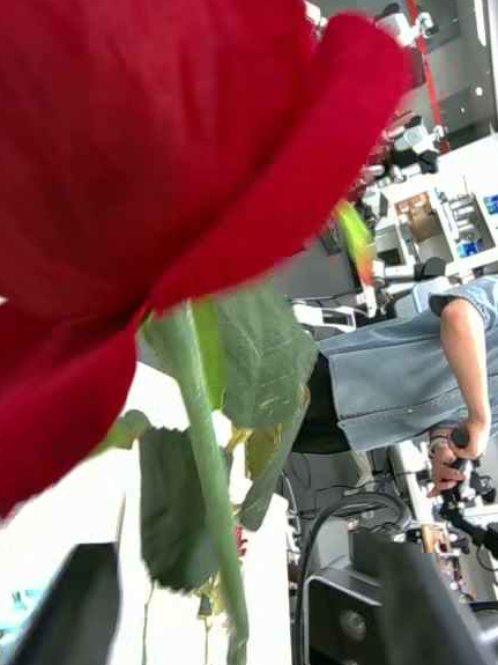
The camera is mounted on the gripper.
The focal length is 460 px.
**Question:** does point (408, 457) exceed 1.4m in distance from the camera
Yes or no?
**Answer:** Yes.

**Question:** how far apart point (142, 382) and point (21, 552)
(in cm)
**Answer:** 30.1cm.

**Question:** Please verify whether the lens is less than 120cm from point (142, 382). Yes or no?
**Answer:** Yes.

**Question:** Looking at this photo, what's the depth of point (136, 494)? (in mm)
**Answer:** 581mm.

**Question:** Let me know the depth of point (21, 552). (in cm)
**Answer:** 46.6cm.

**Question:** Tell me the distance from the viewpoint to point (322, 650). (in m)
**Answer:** 0.170m.

